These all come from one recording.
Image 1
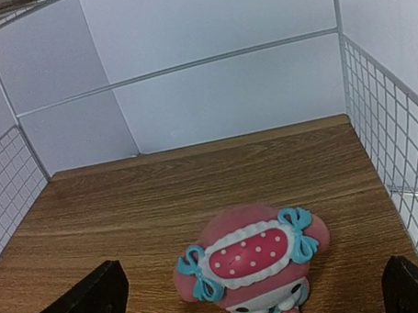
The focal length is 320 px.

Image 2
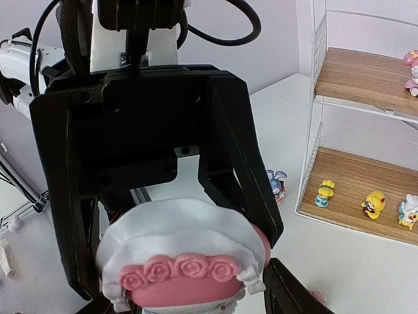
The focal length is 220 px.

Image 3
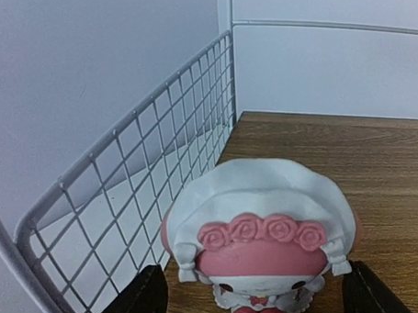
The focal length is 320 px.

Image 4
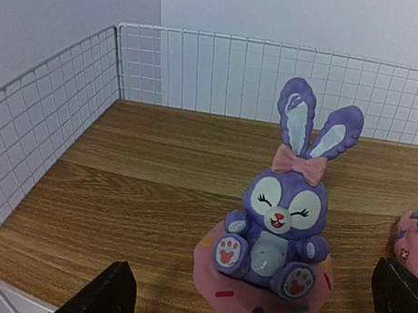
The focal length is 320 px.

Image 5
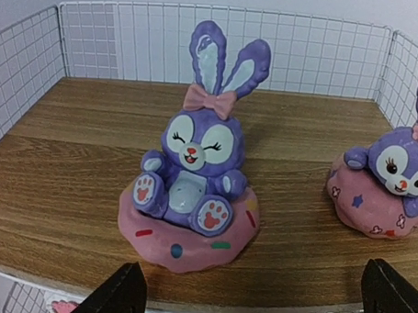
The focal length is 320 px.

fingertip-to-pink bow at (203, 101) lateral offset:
left by 0.021m
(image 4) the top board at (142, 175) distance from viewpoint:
0.186m
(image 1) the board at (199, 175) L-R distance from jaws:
left by 0.040m
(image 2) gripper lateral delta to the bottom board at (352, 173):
right by 0.321m
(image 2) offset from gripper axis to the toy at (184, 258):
left by 0.005m; up by 0.044m
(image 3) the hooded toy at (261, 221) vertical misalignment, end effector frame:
up by 0.036m
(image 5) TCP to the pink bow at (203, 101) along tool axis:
0.063m
